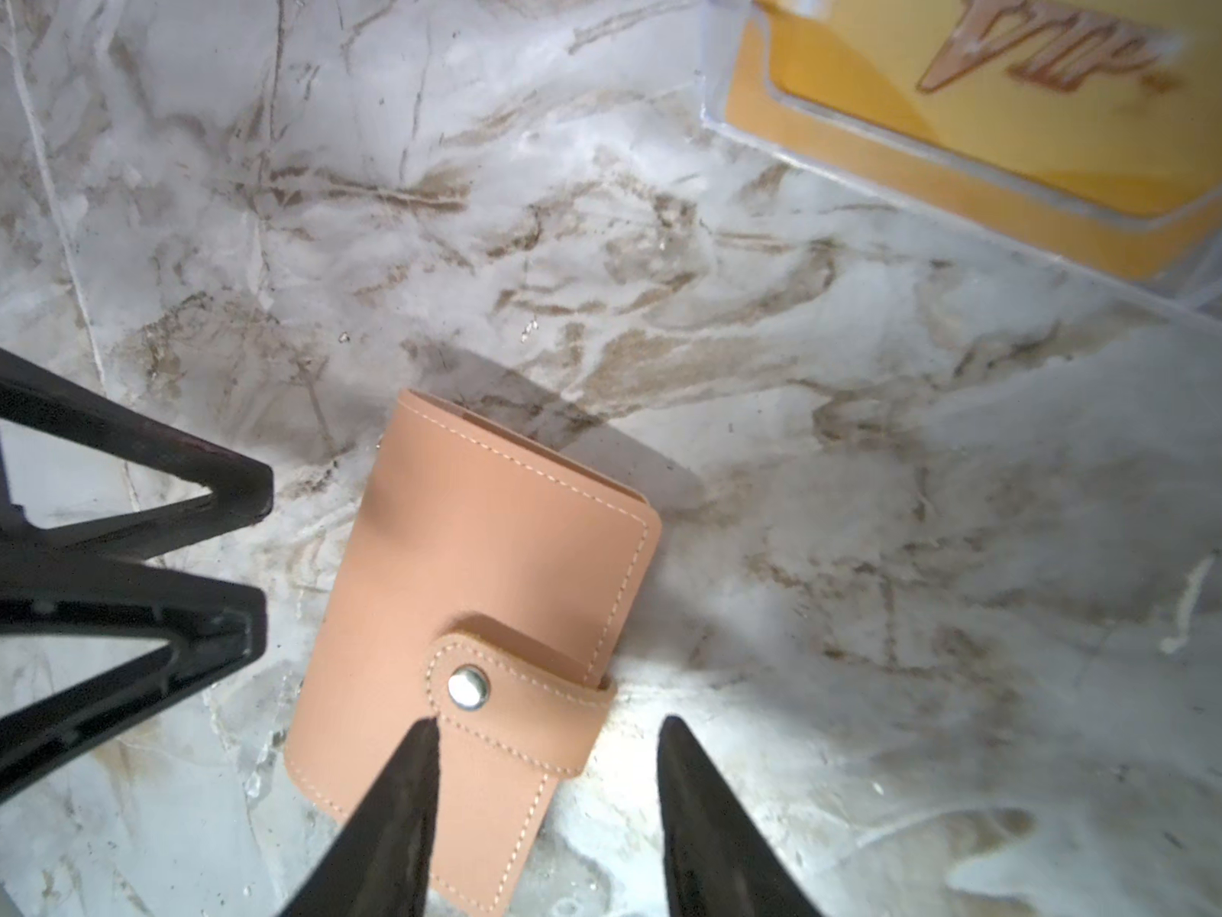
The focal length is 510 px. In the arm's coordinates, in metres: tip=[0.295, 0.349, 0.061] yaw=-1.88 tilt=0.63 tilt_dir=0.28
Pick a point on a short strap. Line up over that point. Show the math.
Short strap: at (525, 714)
Going straight down, the gripper lands at: (587, 705)
Gap right in the picture ≈ -0.014 m
Gap up in the picture ≈ -0.003 m
Picture right, in the arm's axes = (cos(yaw), sin(yaw)) = (cos(-1.88), sin(-1.88)) = (-0.304, -0.953)
Picture up, in the arm's axes = (-sin(yaw), cos(yaw)) = (0.953, -0.304)
Move = gap right · picture right + gap up · picture up = -0.014 · (-0.304, -0.953) + (-0.003) · (0.953, -0.304) = (0.001, 0.014) m
Target = tip + move = (0.295, 0.349) + (0.001, 0.014) = (0.296, 0.363) m
Distance to move = √(0.001² + 0.014²) = 0.014 m
Lined up to begin with (within 0.02 m)? 0.014 < 0.02, so yes
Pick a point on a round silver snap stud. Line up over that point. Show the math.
Round silver snap stud: at (469, 686)
Going straight down, the gripper lands at: (587, 705)
Gap right in the picture ≈ -0.026 m
Gap up in the picture ≈ 0.002 m
Picture right, in the arm's axes = (cos(yaw), sin(yaw)) = (cos(-1.88), sin(-1.88)) = (-0.304, -0.953)
Picture up, in the arm's axes = (-sin(yaw), cos(yaw)) = (0.953, -0.304)
Move = gap right · picture right + gap up · picture up = -0.026 · (-0.304, -0.953) + 0.002 · (0.953, -0.304) = (0.010, 0.024) m
Target = tip + move = (0.295, 0.349) + (0.010, 0.024) = (0.305, 0.373) m
Distance to move = √(0.010² + 0.024²) = 0.026 m
Lined up to begin with (within 0.02 m)? 0.026 ≥ 0.02, so no
